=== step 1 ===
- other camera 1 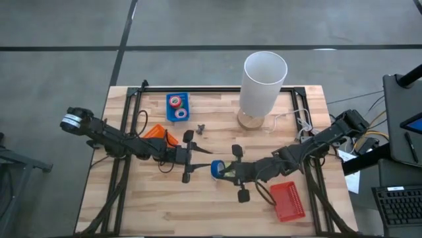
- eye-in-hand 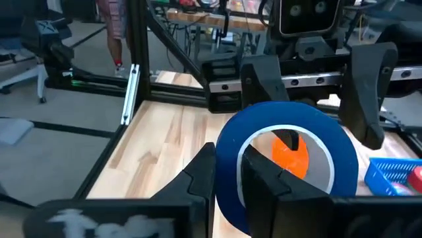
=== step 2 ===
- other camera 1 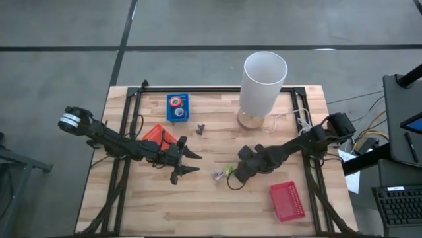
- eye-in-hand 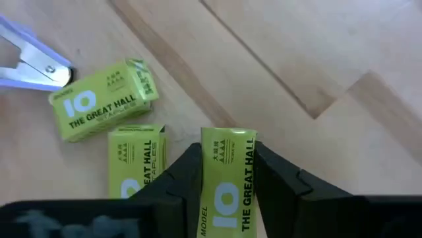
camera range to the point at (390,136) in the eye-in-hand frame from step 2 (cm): 11.8
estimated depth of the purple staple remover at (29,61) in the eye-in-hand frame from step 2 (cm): 12.2
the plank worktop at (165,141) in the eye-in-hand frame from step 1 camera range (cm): 49.0
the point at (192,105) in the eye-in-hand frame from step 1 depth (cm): 60.6
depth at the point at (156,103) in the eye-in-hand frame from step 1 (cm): 60.2
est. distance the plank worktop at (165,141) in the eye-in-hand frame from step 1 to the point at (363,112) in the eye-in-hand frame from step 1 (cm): 41.3
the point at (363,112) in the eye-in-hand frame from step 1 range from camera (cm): 12.8
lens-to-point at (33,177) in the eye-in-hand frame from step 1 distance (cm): 131.0
